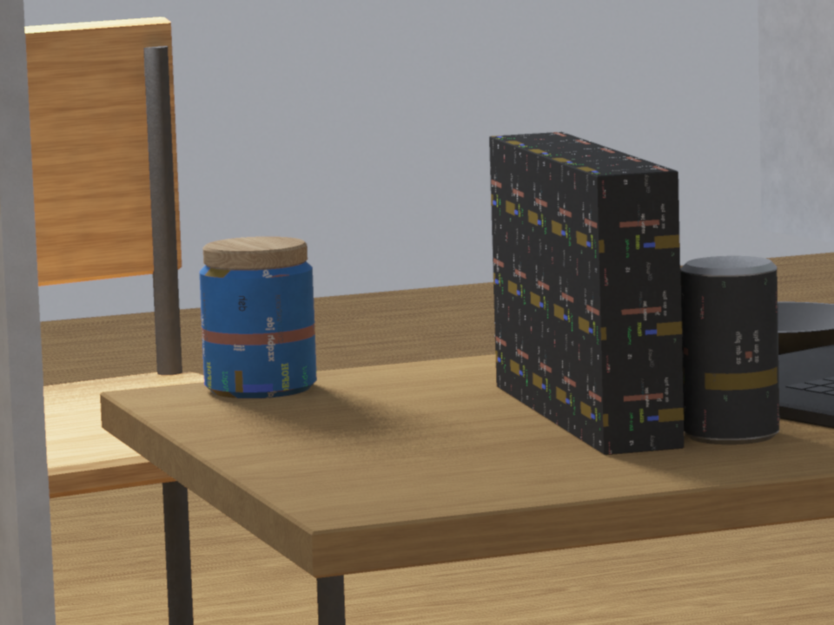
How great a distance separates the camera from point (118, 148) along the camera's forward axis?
3.623 m

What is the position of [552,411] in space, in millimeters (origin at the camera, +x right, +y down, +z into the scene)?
(96, 70, 2382)

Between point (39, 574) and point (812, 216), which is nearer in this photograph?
point (39, 574)

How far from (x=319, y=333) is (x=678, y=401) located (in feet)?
14.450

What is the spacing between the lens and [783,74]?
7.765 m

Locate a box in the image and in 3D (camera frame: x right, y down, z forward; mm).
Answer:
(588, 289), at (116, -16, 2273)

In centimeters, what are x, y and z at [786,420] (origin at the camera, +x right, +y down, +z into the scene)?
(26.1, 7.6, 236.5)

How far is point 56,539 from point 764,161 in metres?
3.297

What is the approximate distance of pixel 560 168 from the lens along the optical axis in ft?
7.604

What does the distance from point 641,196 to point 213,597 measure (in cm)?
240.6

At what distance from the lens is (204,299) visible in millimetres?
2519

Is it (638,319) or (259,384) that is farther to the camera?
(259,384)

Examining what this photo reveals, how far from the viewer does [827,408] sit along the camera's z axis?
92.19 inches

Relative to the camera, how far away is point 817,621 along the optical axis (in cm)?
433.9

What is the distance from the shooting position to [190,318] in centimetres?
690.5

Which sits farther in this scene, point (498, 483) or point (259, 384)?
point (259, 384)

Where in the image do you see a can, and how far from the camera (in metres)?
(730, 349), 2.273 metres

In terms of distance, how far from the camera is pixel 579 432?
91.27 inches

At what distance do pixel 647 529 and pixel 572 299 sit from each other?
0.742 ft
